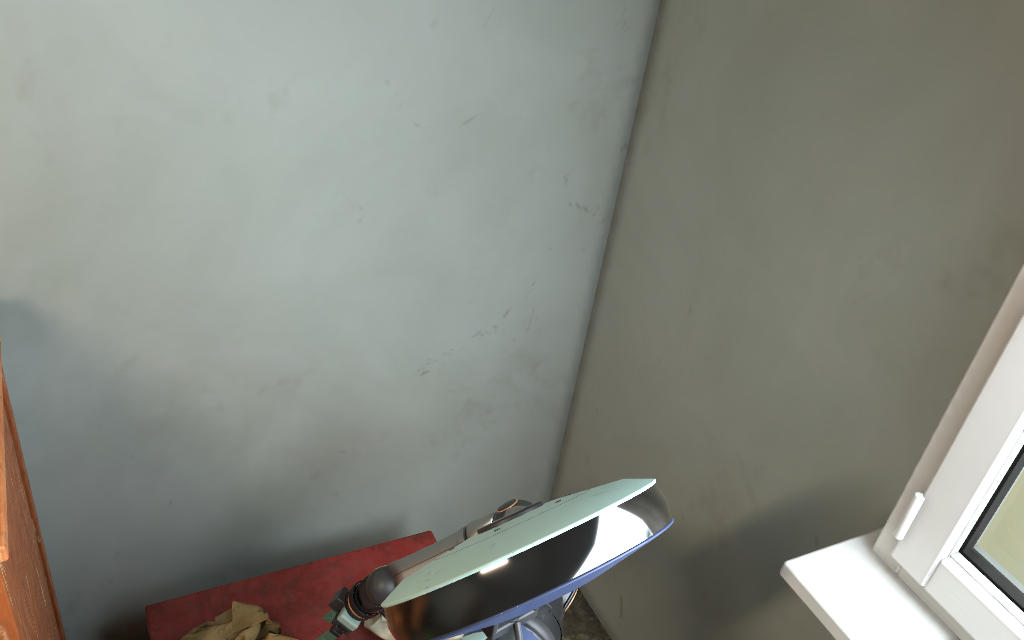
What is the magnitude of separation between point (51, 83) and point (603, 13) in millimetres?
944

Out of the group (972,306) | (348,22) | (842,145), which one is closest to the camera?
(972,306)

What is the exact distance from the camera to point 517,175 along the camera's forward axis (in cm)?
177.3

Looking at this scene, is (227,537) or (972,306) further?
(227,537)

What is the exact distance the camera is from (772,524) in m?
1.620

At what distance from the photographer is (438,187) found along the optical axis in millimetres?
1706

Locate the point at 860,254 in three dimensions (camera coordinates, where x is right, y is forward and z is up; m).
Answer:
(0.531, 1.348, 0.100)

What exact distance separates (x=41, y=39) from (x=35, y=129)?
0.138 metres

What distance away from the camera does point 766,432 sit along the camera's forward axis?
1.598 meters

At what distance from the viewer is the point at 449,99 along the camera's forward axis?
5.284 feet

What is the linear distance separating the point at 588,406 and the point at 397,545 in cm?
56.1

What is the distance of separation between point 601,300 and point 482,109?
58.3cm

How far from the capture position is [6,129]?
1.315 meters

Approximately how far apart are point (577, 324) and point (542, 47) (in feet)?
2.281

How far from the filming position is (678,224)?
1740mm

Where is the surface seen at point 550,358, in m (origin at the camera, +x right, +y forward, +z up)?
(0.092, 2.118, -0.092)

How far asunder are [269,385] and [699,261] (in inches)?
35.08

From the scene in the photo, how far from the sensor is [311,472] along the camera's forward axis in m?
1.982

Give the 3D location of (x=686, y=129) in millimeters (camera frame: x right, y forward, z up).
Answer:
(330, 1676, 361)

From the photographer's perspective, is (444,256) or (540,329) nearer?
(444,256)

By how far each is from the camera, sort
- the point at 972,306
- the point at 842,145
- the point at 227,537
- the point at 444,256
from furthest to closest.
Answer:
the point at 227,537, the point at 444,256, the point at 842,145, the point at 972,306

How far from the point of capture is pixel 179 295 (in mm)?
1593
